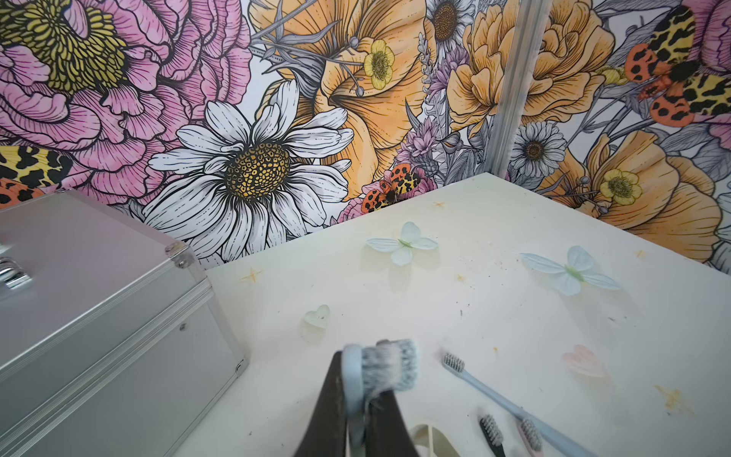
How far are point (403, 393) and point (343, 417) from each other? Use cm.
22.9
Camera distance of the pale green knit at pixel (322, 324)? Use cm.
can't see any pale green knit
Of point (513, 190) and point (81, 174), is the latter farther from the camera? Answer yes or no.
no
If I drew a straight line from the toothbrush at pixel (389, 366) to point (314, 384), how long would it be? Use cm.
23.2
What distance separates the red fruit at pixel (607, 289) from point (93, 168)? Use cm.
no red fruit in view
